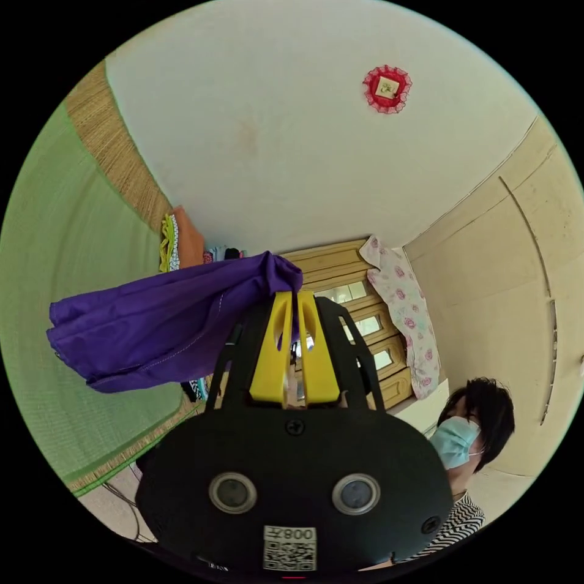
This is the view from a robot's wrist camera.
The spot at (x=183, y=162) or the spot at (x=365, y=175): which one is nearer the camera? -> The spot at (x=183, y=162)
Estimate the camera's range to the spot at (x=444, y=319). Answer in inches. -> About 78.5 in
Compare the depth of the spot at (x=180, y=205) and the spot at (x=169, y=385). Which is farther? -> The spot at (x=180, y=205)
